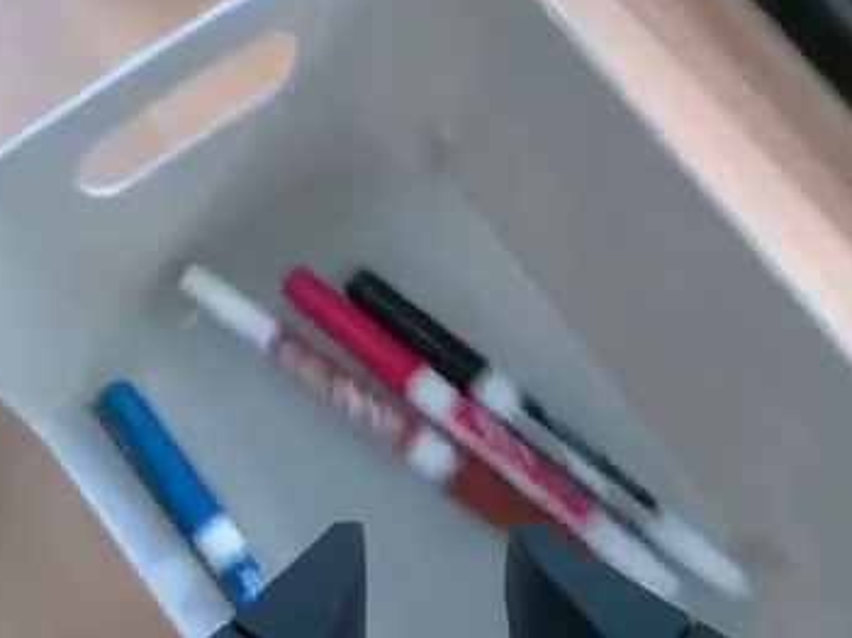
The blue highlighter at (139, 432) is located 109 millimetres from the end effector's fingertips.
The Euclidean distance from the gripper fingertips to the red marker at (458, 415) is 99 millimetres.
